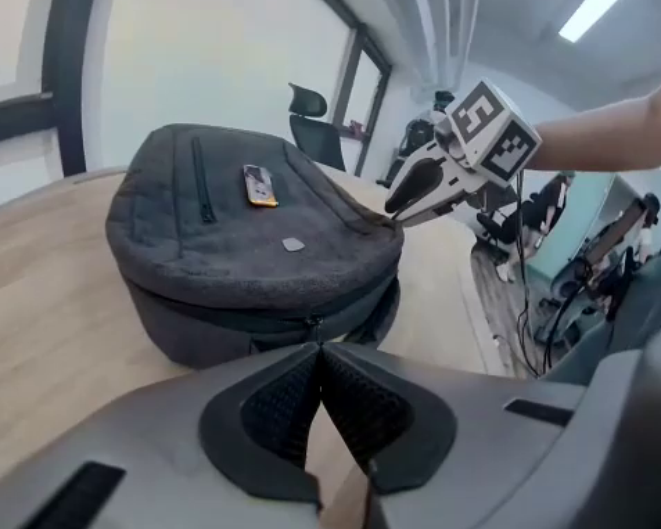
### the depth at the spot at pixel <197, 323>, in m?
About 0.117 m

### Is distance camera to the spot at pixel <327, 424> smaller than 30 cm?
Yes

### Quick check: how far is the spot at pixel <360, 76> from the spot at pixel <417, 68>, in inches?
About 34.8 in

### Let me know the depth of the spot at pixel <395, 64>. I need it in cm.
About 157.9 cm

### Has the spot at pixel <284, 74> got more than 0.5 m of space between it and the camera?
Yes

